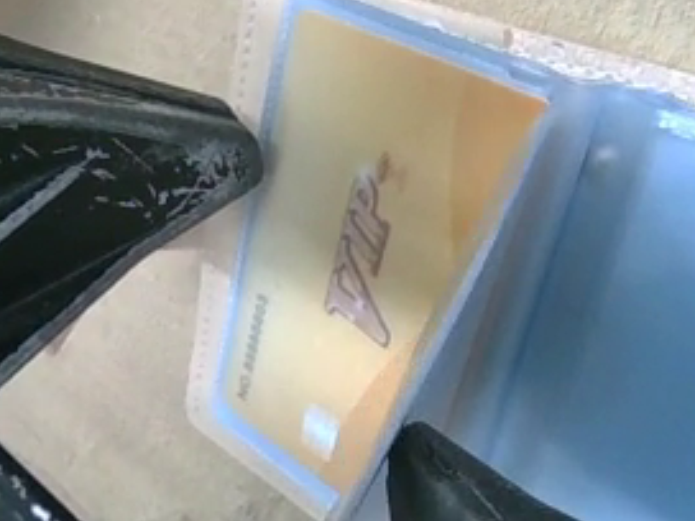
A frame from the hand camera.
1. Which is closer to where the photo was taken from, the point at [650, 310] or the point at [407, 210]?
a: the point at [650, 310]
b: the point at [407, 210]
a
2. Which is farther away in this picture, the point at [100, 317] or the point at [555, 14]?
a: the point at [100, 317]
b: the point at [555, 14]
a
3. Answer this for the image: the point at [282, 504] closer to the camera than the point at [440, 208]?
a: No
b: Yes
a
